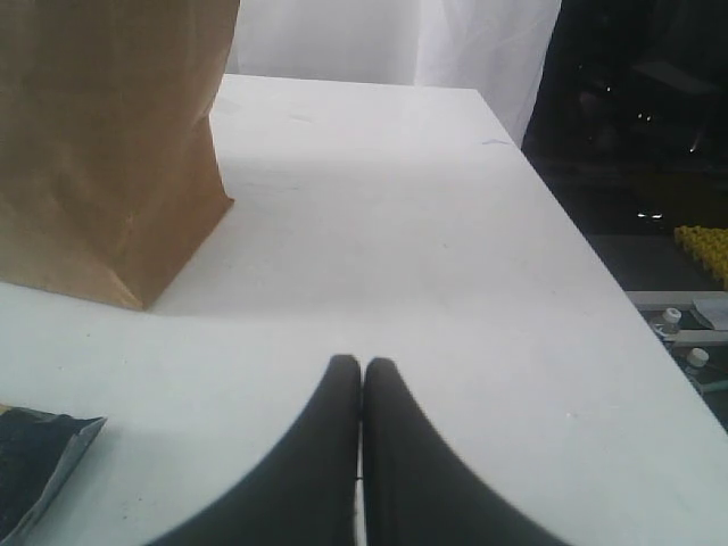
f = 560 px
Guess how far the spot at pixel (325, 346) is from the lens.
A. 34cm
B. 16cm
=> A.
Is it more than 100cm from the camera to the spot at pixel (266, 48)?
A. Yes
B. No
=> B.
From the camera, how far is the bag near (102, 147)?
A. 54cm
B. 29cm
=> B.
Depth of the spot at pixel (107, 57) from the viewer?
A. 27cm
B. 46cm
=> A.
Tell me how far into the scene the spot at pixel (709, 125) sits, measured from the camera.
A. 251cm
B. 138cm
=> A.
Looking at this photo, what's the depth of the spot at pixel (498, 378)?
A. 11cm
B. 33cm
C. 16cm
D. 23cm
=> B.
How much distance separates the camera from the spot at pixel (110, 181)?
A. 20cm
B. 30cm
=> B.
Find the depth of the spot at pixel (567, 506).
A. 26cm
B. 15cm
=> A.
